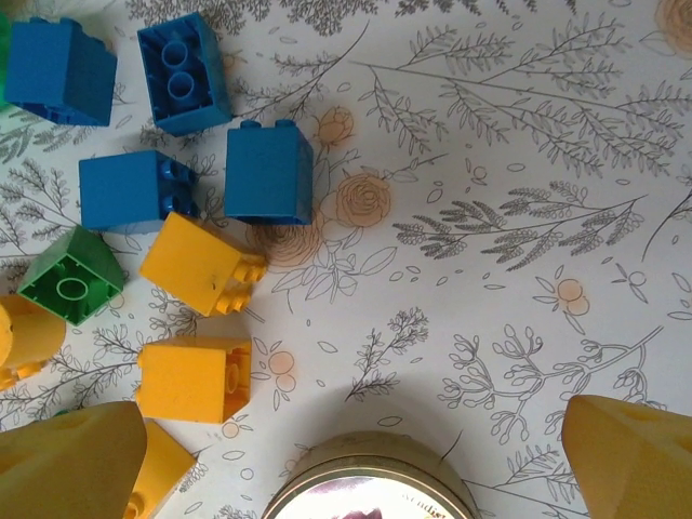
Input: Which side of the green block at pixel (x=70, y=283), left or right, should a spoon go if it must sit between the green block at pixel (x=70, y=283) and the yellow block at pixel (x=195, y=378) in the picture?
Output: right
Input: If the image were spun half a turn in its own plane, would the yellow block at pixel (x=195, y=378) lie to the left or right of the green block at pixel (x=70, y=283)?
Output: left
